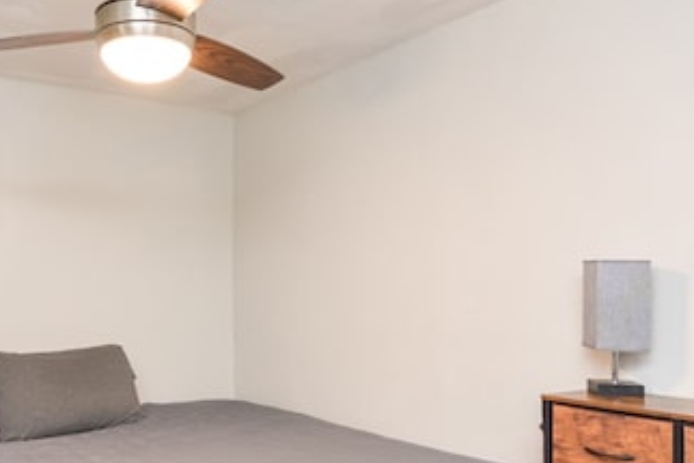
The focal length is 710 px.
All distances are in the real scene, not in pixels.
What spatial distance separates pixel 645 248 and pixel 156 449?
1889 millimetres

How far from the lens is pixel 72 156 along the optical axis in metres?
3.66

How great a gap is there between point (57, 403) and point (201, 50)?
176cm

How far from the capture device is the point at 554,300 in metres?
2.66

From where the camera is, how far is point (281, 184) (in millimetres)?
3942

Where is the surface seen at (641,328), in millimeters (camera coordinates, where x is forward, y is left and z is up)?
(2285, -845, -293)

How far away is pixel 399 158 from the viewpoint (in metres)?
3.25

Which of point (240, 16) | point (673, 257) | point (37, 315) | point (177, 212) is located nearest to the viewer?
point (673, 257)

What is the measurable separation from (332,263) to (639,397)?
1658 mm

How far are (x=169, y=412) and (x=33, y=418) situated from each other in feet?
2.77

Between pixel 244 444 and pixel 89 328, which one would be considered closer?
pixel 244 444

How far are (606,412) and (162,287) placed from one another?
259 cm

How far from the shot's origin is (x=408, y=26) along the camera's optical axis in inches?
122

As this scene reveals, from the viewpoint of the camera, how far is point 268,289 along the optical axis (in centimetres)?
399

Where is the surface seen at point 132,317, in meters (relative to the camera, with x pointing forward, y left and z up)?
(3.83, 1.20, -0.48)

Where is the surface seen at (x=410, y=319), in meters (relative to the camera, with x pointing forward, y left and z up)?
(3.15, -0.26, -0.39)

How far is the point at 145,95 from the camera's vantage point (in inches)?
154

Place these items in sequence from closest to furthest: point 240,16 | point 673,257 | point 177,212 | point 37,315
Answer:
1. point 673,257
2. point 240,16
3. point 37,315
4. point 177,212

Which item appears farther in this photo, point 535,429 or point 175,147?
point 175,147

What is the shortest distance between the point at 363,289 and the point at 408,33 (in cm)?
115

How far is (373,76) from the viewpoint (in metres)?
3.39

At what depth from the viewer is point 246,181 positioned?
422cm
